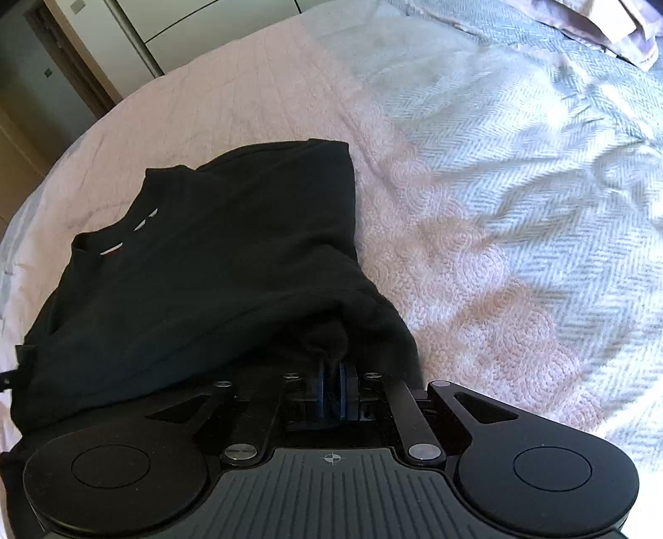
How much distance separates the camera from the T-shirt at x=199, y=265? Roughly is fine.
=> 0.20 m
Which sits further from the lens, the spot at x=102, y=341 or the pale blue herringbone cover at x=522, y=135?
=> the pale blue herringbone cover at x=522, y=135
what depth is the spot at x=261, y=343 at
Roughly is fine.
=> 0.16 m
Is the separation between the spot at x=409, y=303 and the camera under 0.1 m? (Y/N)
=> N
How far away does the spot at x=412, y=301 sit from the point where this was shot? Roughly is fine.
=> 0.18 m
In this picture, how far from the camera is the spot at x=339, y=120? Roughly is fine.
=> 0.29 m
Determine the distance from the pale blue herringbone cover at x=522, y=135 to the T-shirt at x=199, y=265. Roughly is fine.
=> 0.28 m
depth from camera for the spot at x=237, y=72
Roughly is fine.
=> 0.50 m
